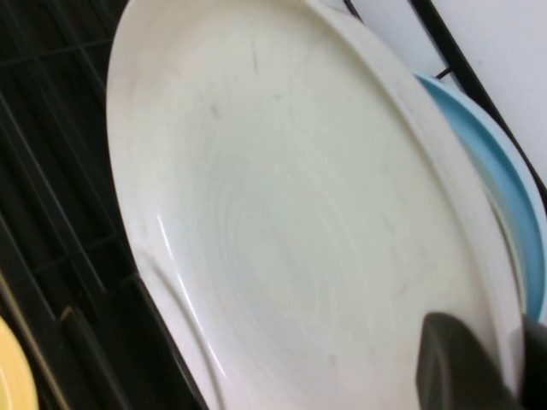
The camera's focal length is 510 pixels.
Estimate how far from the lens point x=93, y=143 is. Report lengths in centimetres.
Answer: 37.3
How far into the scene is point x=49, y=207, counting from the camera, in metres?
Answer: 0.345
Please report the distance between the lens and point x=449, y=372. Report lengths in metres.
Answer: 0.089
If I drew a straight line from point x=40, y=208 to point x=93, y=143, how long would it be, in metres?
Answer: 0.061
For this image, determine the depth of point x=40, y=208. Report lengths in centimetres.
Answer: 34.3
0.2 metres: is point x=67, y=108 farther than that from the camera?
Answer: yes
